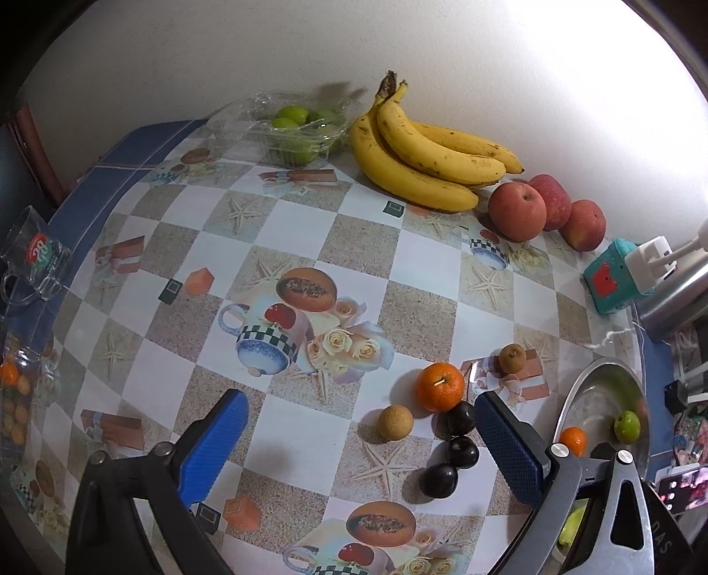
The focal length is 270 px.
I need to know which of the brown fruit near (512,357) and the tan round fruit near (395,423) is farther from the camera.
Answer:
the brown fruit
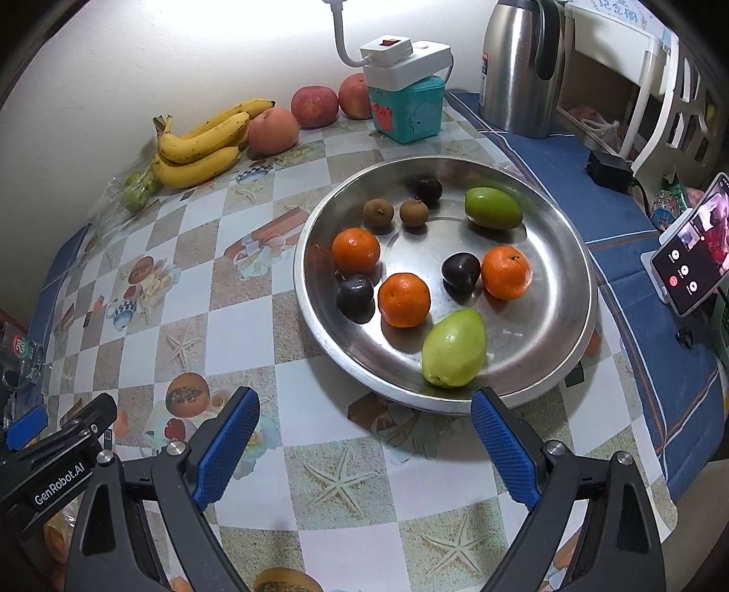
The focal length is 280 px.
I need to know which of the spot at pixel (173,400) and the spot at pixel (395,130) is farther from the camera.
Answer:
the spot at pixel (395,130)
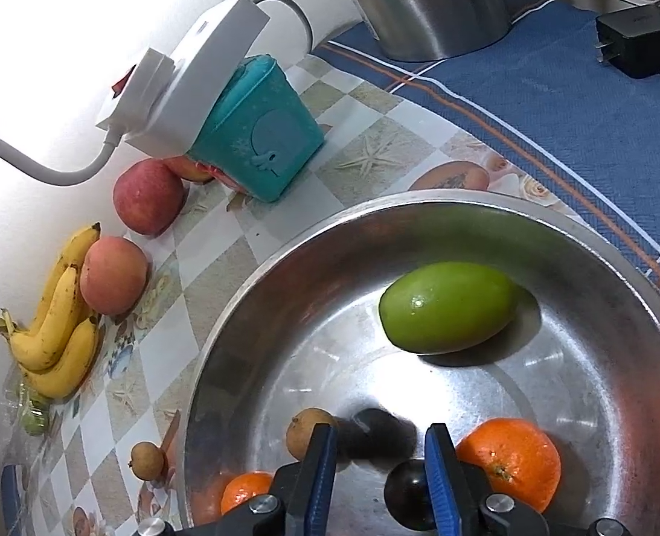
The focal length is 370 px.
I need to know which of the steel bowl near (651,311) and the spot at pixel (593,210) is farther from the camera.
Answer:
the spot at pixel (593,210)
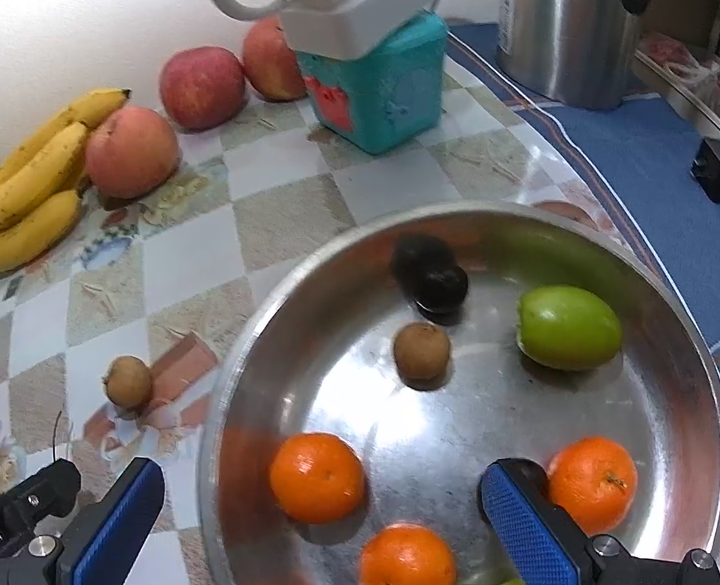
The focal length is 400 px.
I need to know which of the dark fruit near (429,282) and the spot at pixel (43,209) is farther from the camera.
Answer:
the spot at pixel (43,209)
